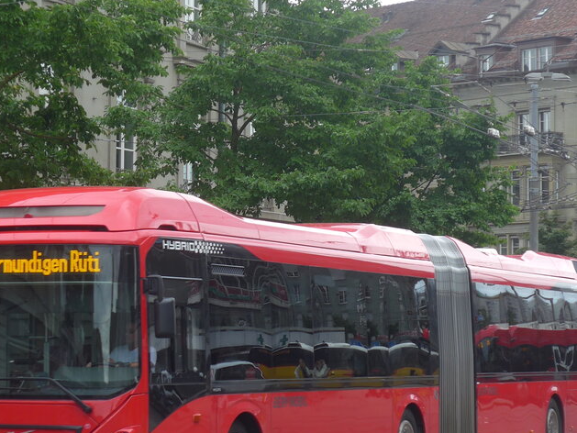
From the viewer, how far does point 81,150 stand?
2420 centimetres

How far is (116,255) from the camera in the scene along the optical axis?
1329 centimetres

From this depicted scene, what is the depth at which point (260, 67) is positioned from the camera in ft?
91.5

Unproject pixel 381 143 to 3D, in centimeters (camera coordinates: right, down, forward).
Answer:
(172, -135, 2888)

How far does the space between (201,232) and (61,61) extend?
7.32 m

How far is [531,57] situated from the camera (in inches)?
2847

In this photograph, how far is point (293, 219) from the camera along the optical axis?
34.3 metres

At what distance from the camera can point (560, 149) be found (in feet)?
174

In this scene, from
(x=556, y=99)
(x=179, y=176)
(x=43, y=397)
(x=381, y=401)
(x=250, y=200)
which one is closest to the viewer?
(x=43, y=397)

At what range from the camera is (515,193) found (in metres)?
69.2

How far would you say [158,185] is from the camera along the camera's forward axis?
33.4 m

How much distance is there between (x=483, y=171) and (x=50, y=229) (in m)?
27.2

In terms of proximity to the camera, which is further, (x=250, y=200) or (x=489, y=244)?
(x=489, y=244)

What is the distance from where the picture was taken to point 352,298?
1742cm

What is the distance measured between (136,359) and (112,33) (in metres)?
8.90

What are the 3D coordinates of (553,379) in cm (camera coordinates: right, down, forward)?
(402, 248, 2375)

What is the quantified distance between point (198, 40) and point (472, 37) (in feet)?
141

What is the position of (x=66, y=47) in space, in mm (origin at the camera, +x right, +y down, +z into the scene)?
(-3002, -2291, 20823)

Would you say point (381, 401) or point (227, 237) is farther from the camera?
point (381, 401)

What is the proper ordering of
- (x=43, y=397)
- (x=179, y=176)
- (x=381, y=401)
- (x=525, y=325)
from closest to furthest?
(x=43, y=397) → (x=381, y=401) → (x=525, y=325) → (x=179, y=176)

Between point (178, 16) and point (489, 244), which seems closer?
point (178, 16)

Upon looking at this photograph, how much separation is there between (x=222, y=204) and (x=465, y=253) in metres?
7.50

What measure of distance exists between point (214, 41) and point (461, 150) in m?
11.8
